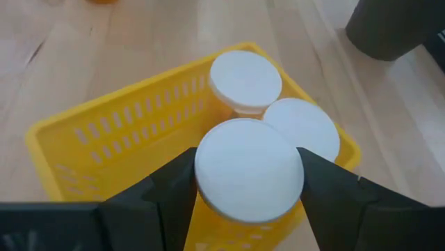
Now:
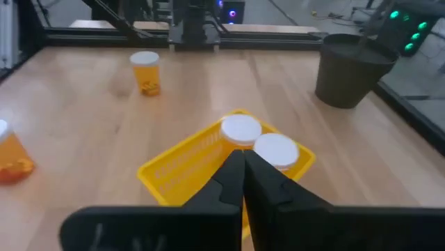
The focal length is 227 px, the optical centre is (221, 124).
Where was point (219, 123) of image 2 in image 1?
[207, 62]
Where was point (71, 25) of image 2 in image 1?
out of view
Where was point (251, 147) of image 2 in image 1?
[259, 117]
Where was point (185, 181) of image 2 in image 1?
[142, 157]
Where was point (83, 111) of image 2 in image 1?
out of view
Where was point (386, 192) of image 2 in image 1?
[428, 188]
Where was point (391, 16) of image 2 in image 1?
out of view
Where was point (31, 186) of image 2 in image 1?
out of view
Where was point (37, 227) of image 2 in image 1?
out of view
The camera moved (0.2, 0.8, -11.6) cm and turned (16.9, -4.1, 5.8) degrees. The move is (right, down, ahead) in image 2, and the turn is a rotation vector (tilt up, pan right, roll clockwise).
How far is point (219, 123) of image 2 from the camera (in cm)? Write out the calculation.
Same point in image 1: (207, 62)
Lens distortion: small
Without the rotation = (207, 62) rotated by (-16.9, 4.1, -5.8) degrees = (221, 131)
Shift in y = 131 - 123 = 8 px, too small to triangulate
Depth by eye ≈ 27.5 cm
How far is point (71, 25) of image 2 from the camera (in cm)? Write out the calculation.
Same point in image 1: out of view, so can't triangulate
Depth by eye ≈ 60.7 cm
